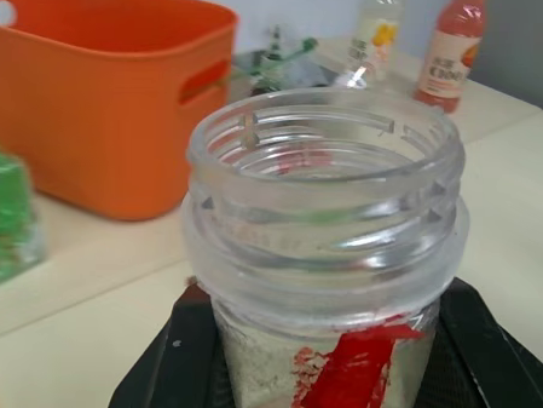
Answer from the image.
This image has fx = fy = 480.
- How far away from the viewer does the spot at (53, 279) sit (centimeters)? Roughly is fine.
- ~35 centimeters
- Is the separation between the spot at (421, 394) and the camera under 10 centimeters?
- yes
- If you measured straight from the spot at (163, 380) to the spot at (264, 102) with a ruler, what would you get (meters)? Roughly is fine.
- ~0.05 meters
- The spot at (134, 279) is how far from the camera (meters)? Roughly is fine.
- ~0.36 meters
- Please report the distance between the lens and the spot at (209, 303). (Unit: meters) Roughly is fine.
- ~0.07 meters
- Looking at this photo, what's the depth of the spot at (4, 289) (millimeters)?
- ~338 millimeters
